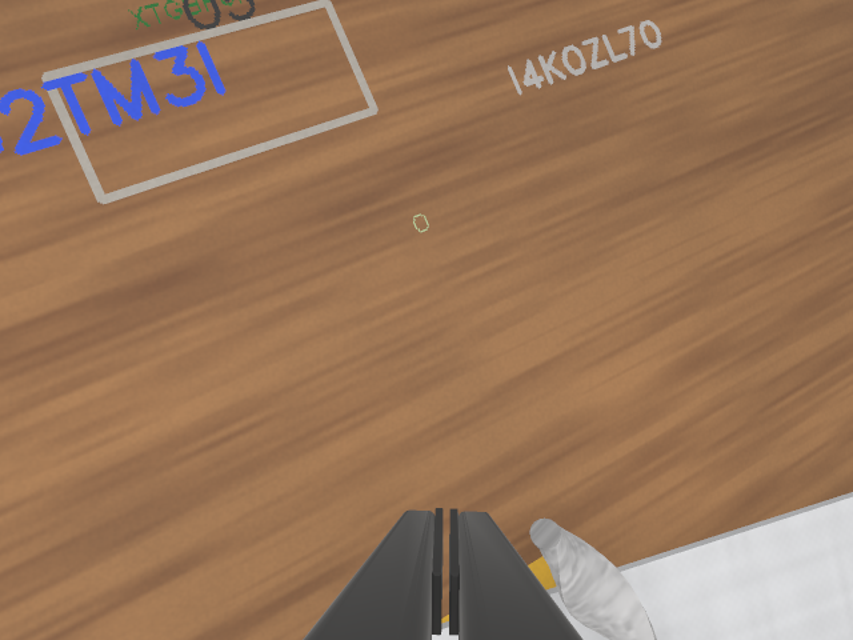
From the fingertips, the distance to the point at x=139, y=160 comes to 3 inches.
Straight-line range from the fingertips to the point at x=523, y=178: 3 inches.
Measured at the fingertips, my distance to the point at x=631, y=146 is 3 inches.
